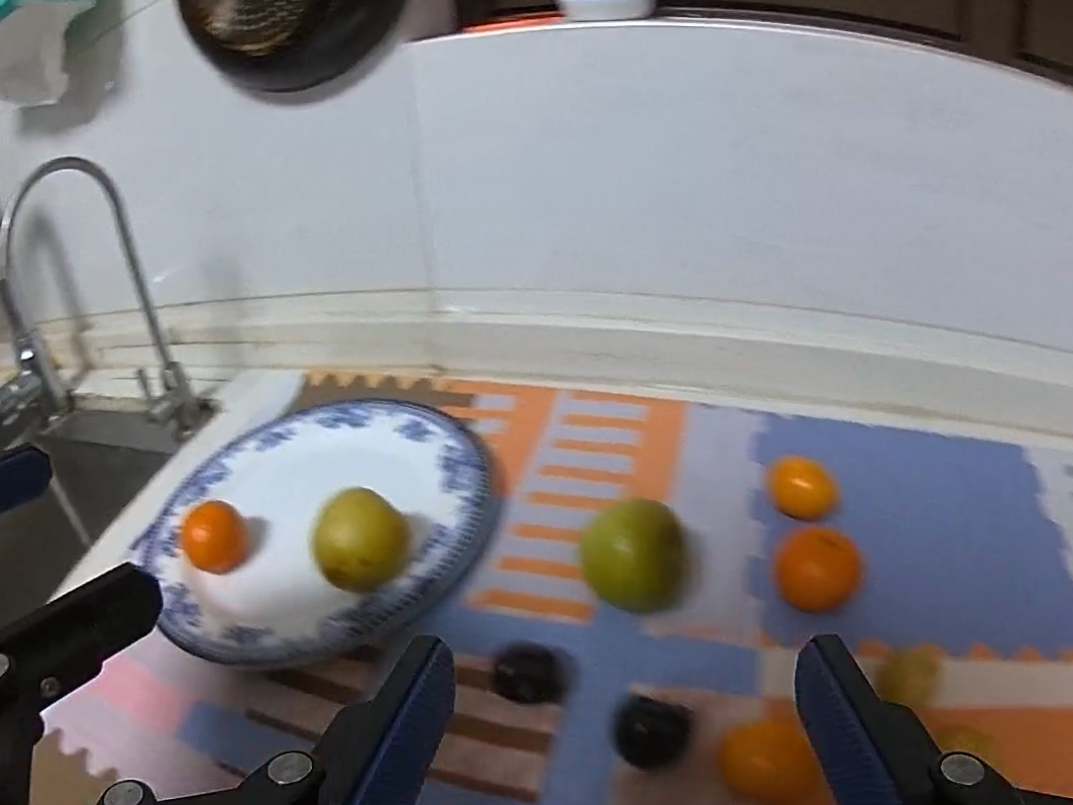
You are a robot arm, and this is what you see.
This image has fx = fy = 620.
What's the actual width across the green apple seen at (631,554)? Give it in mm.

roughly 48 mm

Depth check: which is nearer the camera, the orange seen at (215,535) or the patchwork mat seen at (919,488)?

the orange

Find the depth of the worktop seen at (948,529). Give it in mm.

roughly 314 mm

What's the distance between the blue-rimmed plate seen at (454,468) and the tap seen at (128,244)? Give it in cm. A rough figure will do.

roughly 32 cm

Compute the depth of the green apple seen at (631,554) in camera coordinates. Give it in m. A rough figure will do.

roughly 0.25 m

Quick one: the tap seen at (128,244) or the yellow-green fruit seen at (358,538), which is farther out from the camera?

the tap

